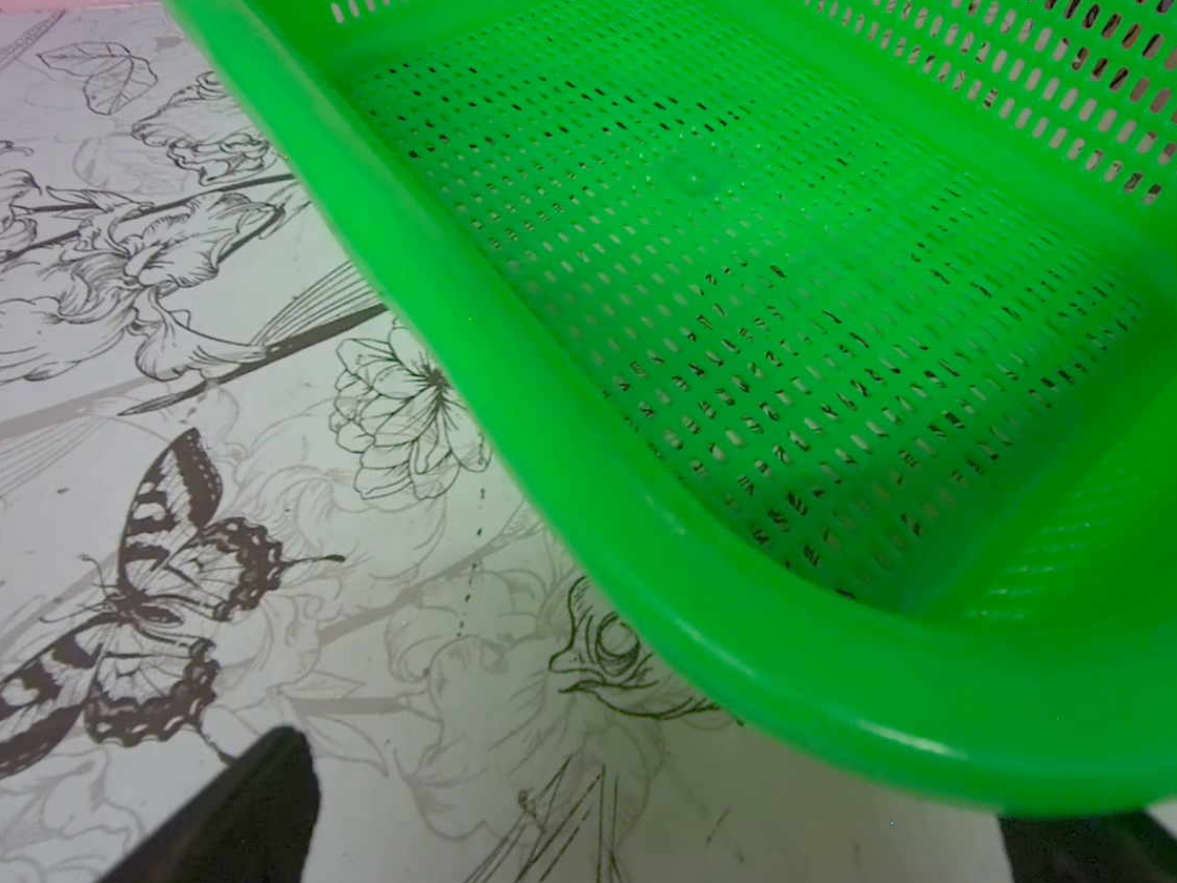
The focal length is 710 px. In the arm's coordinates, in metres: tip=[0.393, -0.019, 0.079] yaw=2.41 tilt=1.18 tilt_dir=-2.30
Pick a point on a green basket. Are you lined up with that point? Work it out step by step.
Green basket: at (864, 706)
Spot straight below the gripper: (656, 768)
Error right in the image ≈ 0.020 m
Error up in the image ≈ -0.002 m
Image right, in the arm's axes = (cos(yaw), sin(yaw)) = (cos(2.41), sin(2.41)) = (-0.744, 0.668)
Image up, in the arm's axes = (-sin(yaw), cos(yaw)) = (-0.668, -0.744)
Move = error right · image right + error up · image up = 0.020 · (-0.744, 0.668) + (-0.002) · (-0.668, -0.744) = (-0.014, 0.015) m
New position = tip + move = (0.393, -0.019) + (-0.014, 0.015) = (0.379, -0.004) m
Distance to move = √((-0.014)² + 0.015²) = 0.021 m
Lined up (within 0.02 m)? 0.021 ≥ 0.02, so no
